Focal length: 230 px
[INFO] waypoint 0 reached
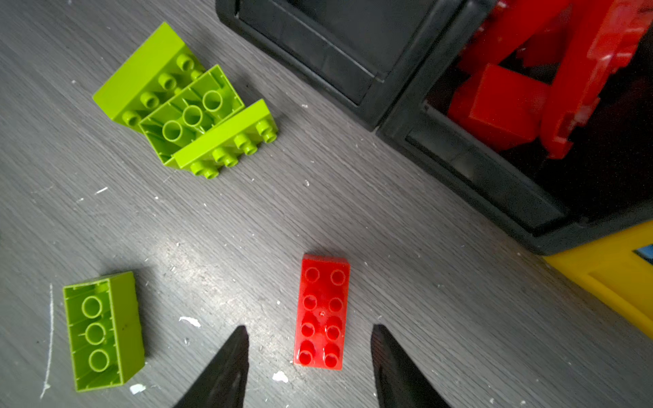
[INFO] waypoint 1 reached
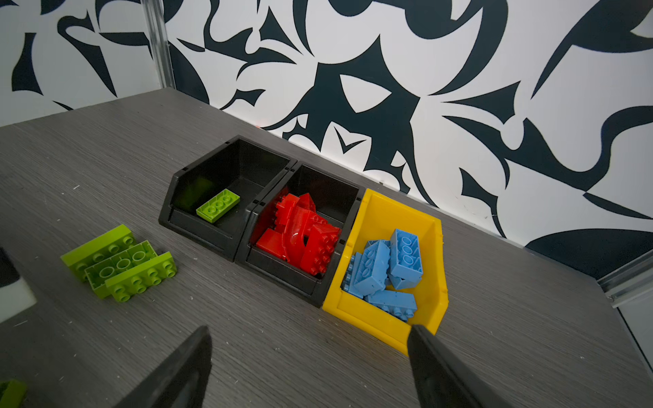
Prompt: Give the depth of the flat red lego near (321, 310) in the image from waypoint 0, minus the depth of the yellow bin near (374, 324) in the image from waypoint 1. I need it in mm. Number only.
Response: -108

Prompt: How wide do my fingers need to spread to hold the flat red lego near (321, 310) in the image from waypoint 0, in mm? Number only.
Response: 31

